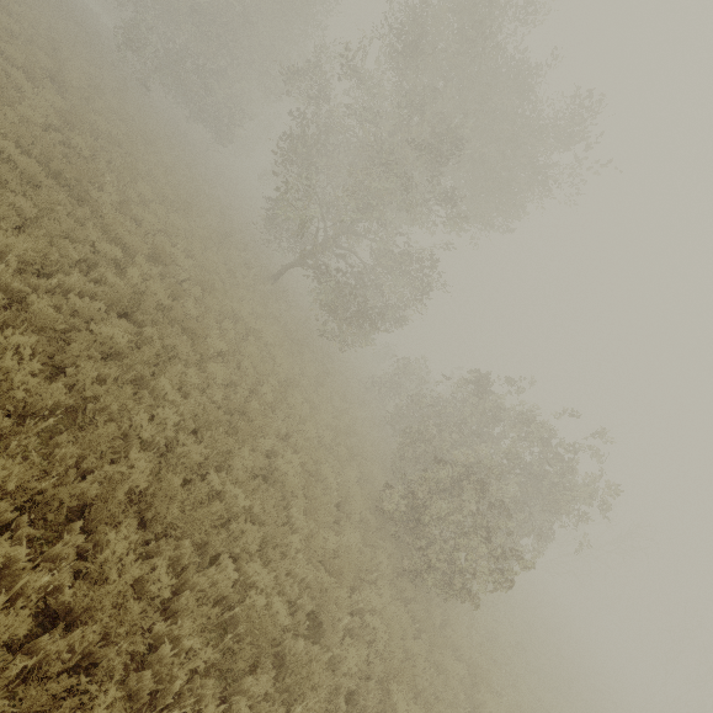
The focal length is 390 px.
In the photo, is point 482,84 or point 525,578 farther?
point 525,578

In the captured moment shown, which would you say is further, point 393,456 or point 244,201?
point 244,201

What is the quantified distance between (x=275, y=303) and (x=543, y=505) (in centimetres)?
1377

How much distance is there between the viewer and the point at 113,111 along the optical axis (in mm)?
17506

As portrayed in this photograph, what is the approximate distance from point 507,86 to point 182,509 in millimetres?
20319

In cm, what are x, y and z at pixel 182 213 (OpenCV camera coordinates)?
(-696, -571, 1563)

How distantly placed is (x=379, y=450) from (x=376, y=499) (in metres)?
5.47

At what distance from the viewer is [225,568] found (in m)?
5.69

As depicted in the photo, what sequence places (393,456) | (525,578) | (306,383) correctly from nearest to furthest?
(306,383)
(393,456)
(525,578)

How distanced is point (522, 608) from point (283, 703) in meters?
20.7

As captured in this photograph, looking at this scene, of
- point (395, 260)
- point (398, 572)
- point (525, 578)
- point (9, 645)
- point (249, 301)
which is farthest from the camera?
point (525, 578)

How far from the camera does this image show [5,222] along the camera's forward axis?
250 inches

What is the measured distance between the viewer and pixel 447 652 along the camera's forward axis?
9.71 m

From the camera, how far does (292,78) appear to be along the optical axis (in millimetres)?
19423

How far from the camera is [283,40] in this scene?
28.4 m

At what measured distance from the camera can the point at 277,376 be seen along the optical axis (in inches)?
514

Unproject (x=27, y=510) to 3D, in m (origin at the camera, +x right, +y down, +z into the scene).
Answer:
(-3.47, 1.62, 4.07)

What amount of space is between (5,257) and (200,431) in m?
4.07

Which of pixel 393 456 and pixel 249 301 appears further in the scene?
pixel 393 456

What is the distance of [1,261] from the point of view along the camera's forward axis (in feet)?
19.3

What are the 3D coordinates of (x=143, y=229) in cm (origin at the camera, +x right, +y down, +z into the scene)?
(-591, -351, 1080)

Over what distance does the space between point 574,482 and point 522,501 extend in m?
1.96

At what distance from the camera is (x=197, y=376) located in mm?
8378
